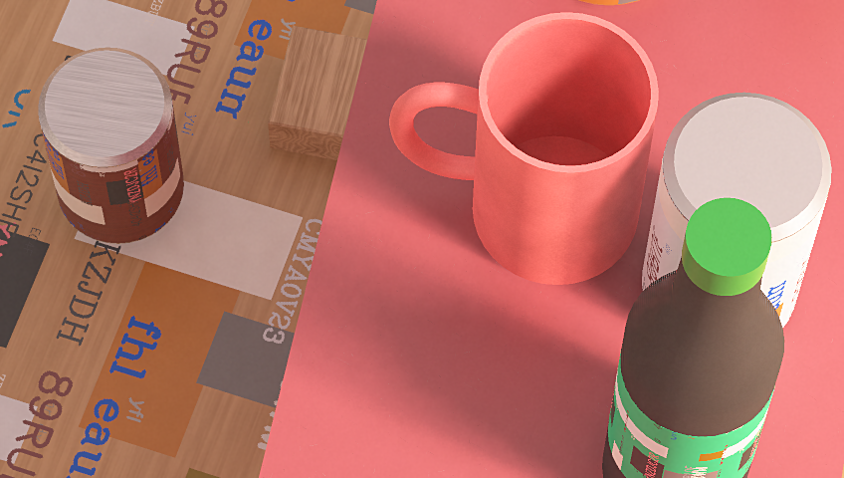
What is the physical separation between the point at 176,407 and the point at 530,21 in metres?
0.563

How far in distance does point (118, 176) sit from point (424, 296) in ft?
1.399

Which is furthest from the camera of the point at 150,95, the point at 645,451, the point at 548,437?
the point at 150,95

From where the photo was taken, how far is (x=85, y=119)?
168.7cm

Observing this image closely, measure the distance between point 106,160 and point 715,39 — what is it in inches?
17.44

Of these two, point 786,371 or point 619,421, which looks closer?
point 619,421

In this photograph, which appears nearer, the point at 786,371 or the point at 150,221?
the point at 786,371

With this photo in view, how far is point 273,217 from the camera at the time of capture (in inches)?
70.27

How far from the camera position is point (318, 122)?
5.815 feet

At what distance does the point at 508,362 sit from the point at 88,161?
17.87 inches

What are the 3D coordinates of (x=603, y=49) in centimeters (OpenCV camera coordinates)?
(7.4, -7.7, 125.1)

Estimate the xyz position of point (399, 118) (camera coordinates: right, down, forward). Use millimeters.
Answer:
(-9, -50, 1259)

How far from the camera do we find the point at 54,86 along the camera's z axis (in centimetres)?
169.6

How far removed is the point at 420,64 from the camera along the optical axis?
1352 millimetres

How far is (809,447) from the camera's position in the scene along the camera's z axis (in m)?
1.279

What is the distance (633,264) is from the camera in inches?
51.67

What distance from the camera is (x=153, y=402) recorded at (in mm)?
1737
